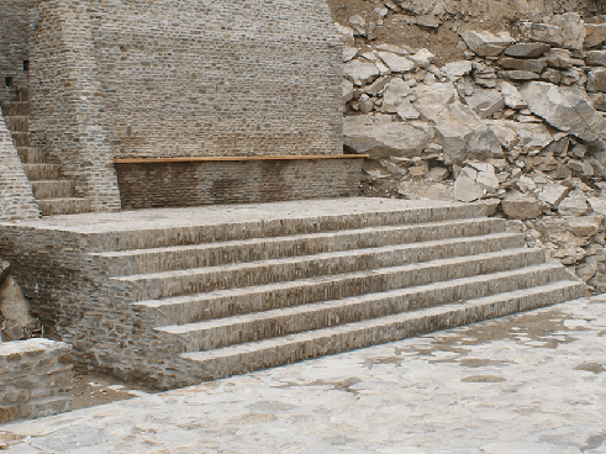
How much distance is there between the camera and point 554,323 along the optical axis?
834 cm

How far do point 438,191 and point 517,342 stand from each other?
4911 millimetres

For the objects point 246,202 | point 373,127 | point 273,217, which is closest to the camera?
point 273,217

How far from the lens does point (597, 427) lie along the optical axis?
5221 millimetres

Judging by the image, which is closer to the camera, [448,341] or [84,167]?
[448,341]

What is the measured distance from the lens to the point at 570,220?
12.4 metres

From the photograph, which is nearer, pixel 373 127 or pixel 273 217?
pixel 273 217

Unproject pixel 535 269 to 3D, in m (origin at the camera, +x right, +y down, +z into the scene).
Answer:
(2.43, 0.43, 9.73)

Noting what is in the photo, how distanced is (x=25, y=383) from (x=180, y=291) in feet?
5.84

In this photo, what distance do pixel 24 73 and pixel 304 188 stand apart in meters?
3.60

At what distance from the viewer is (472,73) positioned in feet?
46.5

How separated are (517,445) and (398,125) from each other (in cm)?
823

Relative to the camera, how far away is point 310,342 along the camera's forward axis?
6.98 m

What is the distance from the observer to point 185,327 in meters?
6.53

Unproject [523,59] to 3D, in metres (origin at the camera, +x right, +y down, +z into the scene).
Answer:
(3.46, -2.63, 14.28)

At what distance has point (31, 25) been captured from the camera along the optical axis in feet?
32.0

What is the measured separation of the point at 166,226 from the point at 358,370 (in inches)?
82.7

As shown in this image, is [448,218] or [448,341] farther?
[448,218]

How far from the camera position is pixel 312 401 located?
577 centimetres

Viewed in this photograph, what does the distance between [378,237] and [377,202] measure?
1.76m

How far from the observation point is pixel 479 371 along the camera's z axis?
6.53 m

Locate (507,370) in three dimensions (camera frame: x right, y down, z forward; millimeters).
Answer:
(1438, 1000, 6568)

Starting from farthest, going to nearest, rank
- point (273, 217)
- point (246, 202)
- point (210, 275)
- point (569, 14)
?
point (569, 14) → point (246, 202) → point (273, 217) → point (210, 275)
